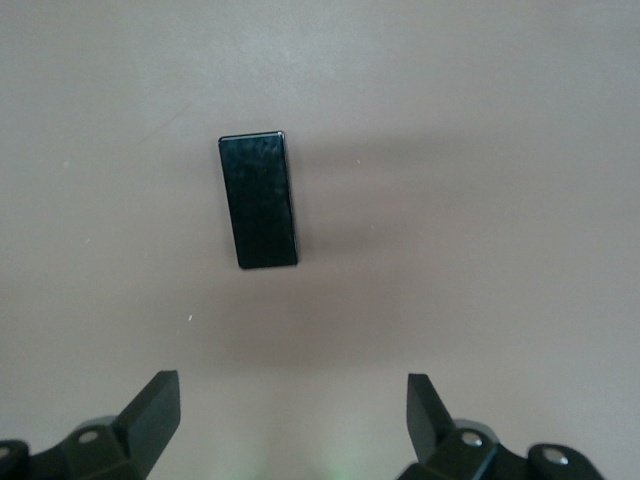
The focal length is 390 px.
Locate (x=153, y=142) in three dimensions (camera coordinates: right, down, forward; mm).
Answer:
(-187, -109, 425)

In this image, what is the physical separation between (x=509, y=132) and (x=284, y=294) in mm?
327

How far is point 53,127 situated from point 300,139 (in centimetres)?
26.8

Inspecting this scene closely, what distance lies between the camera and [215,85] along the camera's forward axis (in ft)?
1.34

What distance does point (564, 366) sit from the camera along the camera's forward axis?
0.54 meters

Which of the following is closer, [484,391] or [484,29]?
[484,29]

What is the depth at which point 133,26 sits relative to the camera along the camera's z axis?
386 mm

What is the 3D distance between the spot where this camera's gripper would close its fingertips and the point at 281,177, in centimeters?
30.0

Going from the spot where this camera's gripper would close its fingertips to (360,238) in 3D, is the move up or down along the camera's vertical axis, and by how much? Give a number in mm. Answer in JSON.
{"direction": "up", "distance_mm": 63}

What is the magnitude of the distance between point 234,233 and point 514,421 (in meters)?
0.49

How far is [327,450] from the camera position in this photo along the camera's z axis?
58.1 cm

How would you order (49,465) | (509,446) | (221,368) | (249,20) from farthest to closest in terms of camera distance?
(509,446) > (221,368) > (249,20) > (49,465)

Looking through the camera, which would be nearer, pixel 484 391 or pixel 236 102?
pixel 236 102

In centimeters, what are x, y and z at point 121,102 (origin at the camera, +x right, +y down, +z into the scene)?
(-21.5, -14.9, 41.0)

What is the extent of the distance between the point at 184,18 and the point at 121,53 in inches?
2.95

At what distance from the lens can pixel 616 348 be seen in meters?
0.54

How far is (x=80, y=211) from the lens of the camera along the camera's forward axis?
0.45 meters

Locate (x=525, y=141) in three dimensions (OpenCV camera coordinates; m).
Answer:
(0.232, -0.114, 0.439)

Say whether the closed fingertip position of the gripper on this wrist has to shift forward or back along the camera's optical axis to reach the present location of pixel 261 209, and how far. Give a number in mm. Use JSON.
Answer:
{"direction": "forward", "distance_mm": 281}

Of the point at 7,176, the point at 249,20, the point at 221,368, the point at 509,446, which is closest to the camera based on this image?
the point at 249,20

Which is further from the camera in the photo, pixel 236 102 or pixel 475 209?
pixel 475 209

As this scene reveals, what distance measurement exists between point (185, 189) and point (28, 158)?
0.17 metres

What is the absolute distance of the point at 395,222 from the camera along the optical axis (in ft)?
1.53

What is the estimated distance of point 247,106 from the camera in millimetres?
417

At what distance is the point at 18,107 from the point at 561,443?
0.85 metres

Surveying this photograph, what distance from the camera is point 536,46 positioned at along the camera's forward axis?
406mm

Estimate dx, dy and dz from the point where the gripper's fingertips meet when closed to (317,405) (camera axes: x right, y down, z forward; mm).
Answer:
(4, 175, 388)
